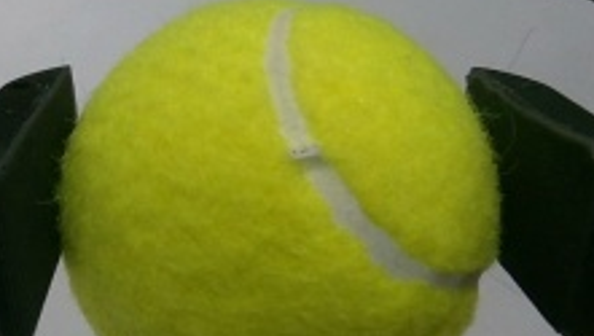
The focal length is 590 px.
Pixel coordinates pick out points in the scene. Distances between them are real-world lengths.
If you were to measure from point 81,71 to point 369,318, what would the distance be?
255mm

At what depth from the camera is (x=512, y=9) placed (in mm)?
403

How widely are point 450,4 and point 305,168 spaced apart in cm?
35.2

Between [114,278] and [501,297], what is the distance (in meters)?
0.228

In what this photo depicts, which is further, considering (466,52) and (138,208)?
(466,52)

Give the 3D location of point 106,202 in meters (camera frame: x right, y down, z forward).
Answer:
(-0.027, 0.005, 0.080)

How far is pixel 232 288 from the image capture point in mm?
73

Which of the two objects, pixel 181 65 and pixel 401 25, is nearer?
pixel 181 65

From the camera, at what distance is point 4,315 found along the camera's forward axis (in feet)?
0.249

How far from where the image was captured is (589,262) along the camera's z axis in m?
0.085

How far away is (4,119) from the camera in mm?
84

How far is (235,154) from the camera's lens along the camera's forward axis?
2.87 inches

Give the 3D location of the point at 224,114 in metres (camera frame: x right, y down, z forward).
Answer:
(-0.010, -0.007, 0.075)

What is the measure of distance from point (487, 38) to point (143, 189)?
0.344 m

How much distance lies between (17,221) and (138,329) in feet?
0.074

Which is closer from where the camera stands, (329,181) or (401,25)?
(329,181)

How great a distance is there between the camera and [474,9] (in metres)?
0.395

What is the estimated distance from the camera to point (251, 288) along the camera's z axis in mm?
73

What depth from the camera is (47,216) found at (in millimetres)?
88

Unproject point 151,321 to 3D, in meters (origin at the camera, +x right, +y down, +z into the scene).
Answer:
(-0.020, 0.021, 0.078)

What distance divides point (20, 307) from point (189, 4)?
0.929ft
